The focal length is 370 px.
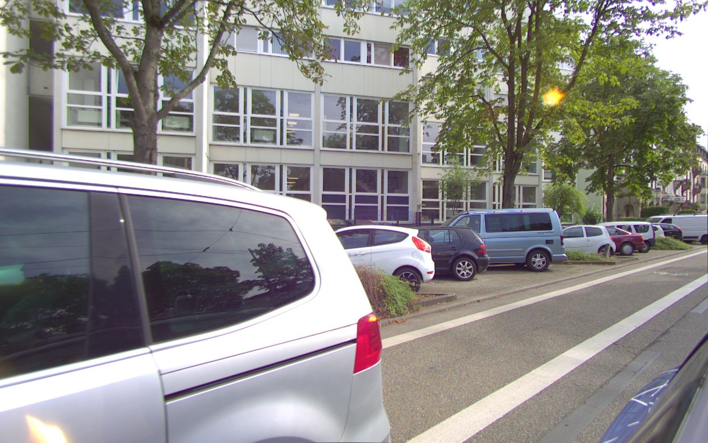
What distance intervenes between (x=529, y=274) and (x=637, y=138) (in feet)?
63.2

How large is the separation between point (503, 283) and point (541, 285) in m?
0.89

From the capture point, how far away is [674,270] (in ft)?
38.2

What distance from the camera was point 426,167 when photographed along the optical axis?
2459cm

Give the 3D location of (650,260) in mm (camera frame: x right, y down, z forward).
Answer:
(12162, 1673, 14787)

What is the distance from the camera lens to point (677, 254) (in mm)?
17653

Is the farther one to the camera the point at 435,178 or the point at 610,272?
the point at 435,178

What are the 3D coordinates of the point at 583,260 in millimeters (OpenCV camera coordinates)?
(8615, 1513, 13475)

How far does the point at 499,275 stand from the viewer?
10323mm

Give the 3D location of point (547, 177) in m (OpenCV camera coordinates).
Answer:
(17.91, -3.49, 33.17)

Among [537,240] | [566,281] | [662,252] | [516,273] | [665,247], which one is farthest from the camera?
[665,247]

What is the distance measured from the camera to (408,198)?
2029 cm

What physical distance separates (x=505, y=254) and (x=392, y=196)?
9.14m

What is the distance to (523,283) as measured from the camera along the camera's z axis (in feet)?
28.4

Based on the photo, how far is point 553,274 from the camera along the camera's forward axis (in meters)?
10.5

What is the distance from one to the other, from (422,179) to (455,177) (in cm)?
337

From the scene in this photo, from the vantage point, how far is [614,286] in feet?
28.1

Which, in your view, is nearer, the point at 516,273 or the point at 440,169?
the point at 516,273

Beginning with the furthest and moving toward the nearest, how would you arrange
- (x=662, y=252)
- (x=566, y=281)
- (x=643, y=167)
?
(x=643, y=167)
(x=662, y=252)
(x=566, y=281)

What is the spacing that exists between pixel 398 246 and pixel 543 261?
635 cm

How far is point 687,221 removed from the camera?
28.2 metres

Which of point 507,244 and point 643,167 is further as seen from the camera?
point 643,167

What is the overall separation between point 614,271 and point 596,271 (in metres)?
0.60
